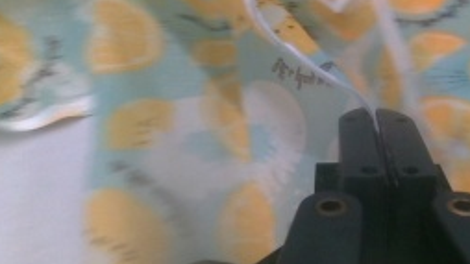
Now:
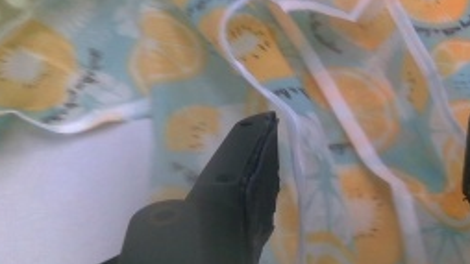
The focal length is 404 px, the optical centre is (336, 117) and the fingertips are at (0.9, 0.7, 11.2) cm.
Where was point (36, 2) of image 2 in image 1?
out of view
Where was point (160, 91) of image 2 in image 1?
[106, 84]
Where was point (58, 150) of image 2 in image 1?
[10, 149]
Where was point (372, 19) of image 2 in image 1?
[355, 9]
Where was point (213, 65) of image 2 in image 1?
[169, 55]
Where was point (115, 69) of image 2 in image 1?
[73, 59]
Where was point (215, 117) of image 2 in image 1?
[168, 111]
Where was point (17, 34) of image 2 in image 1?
out of view
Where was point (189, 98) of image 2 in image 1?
[138, 92]
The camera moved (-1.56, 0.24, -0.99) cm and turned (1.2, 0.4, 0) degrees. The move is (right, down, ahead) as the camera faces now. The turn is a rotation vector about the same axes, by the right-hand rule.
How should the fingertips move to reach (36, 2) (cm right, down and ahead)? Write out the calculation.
Same point in image 1: out of view, so can't triangulate
Depth by eye ≈ 20.8 cm
Right of the camera ≈ -15.6 cm
Down from the camera ≈ -6.0 cm
Offset = (right, down, depth) - fingertips = (-15.6, -6.0, 20.8) - (0.9, 0.7, 11.2) = (-16.5, -6.7, 9.6) cm
Between the fingers? no
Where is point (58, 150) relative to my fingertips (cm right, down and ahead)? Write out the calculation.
Same point in image 1: (10, 149)
Lens distortion: small
With the camera's turn undone = (10, 149) rotated by (-1.2, -0.4, 0) degrees = (5, 158)
Shift in x = 5 - 58 = -53 px
Pixels from centre = 5 - 336 = -331 px
Depth = (focal length · move right - pixels from centre · move ahead) / shift = (404 · (-1.56) - (-331) · (-0.99)) / (-53) = (-630.24 - 327.69) / (-53) = -957.93 / (-53) = 18.1 cm
Right of the camera = (x - centre x) · depth / focal length = (58 - 336) · 18.1 / 404 = -12.5 cm
Down from the camera = (y - centre y) · depth / focal length = (150 - 117) · 18.1 / 404 = 1.5 cm
Offset = (right, down, depth) - fingertips = (-12.5, 1.5, 18.1) - (0.9, 0.7, 11.2) = (-13.4, 0.8, 6.9) cm
Between the fingers? no
